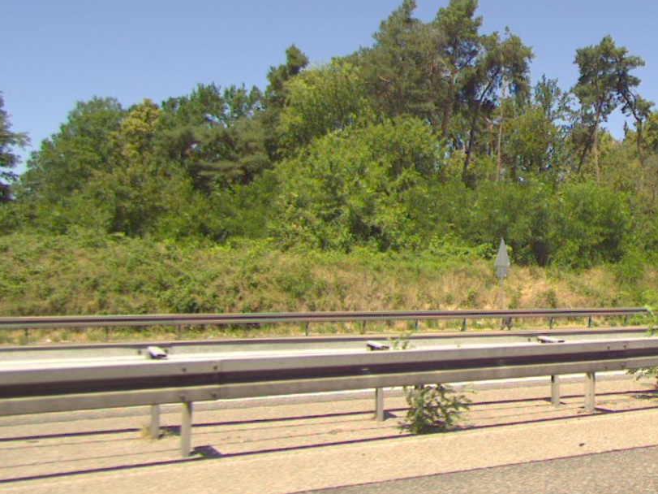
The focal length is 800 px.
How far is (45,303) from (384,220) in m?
15.3

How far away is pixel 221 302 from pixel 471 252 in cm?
1306

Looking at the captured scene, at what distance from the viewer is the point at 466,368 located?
706 centimetres

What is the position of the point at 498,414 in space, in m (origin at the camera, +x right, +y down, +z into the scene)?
(1.61, 1.54, 7.50)

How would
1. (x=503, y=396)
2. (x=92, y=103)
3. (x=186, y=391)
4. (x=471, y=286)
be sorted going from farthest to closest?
(x=92, y=103) → (x=471, y=286) → (x=503, y=396) → (x=186, y=391)

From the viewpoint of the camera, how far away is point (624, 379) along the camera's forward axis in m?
9.65

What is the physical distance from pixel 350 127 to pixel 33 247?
22595 mm

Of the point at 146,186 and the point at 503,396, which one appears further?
the point at 146,186

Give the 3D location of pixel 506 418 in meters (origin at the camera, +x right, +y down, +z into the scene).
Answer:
(1.63, 1.53, 7.25)

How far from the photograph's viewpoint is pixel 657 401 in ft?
25.6

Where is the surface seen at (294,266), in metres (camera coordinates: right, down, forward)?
(-1.18, 0.70, 30.88)

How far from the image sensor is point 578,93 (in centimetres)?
6736

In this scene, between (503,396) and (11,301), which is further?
(11,301)

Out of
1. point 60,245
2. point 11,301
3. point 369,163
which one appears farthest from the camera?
point 369,163

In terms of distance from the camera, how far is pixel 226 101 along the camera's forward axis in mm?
73644

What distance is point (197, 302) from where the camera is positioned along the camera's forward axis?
28.0 meters

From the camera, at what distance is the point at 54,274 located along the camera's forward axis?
2769cm

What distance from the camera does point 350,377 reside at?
21.7 feet

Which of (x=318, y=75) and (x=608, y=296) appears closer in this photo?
(x=608, y=296)

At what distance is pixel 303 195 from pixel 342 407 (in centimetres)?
2781

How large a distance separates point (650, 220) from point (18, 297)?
34.5 meters

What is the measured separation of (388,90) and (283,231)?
19.4 metres

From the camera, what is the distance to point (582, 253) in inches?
1535
